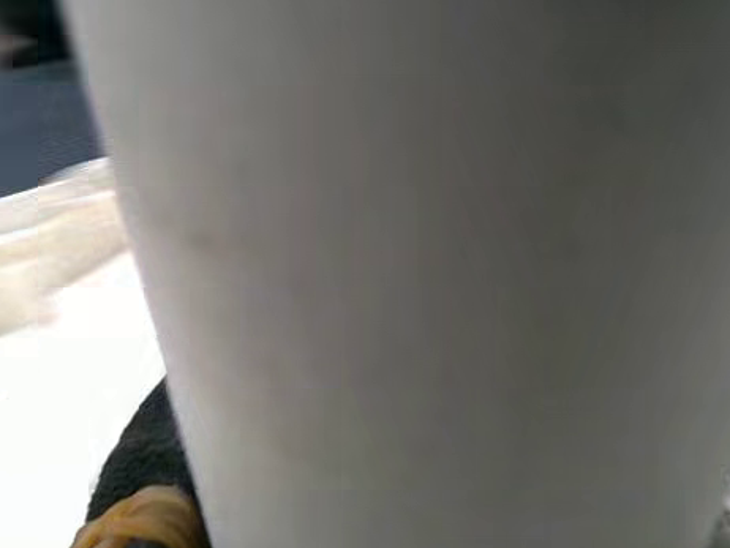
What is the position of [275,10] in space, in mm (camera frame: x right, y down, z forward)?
(-5, -16, 38)

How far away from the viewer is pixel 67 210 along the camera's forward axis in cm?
28.1

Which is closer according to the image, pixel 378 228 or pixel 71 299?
pixel 378 228

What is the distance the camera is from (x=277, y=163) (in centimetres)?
4.2

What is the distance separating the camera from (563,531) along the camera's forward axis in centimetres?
6.4

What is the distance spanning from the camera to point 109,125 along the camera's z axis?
0.05m

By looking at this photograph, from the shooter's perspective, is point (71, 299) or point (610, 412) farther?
point (71, 299)

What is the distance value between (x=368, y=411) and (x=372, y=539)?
0.058 feet

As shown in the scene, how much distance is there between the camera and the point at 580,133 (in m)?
0.04

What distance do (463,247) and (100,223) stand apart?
271mm

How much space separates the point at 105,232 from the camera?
11.04 inches

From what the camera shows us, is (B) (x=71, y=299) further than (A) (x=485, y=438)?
Yes

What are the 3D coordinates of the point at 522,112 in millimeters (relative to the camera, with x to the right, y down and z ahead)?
(9, -10, 39)

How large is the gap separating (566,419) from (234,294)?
27 mm

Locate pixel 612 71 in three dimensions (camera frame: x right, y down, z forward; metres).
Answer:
(0.015, -0.012, 0.038)

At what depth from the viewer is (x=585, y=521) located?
0.06 meters

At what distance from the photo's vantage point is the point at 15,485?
18.9cm

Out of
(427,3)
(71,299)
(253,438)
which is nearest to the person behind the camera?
(427,3)

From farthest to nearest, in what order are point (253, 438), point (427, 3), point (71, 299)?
point (71, 299), point (253, 438), point (427, 3)

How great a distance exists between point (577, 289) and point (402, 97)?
1.8cm

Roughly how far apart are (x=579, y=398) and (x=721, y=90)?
0.077 ft

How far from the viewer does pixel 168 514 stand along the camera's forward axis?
61 mm
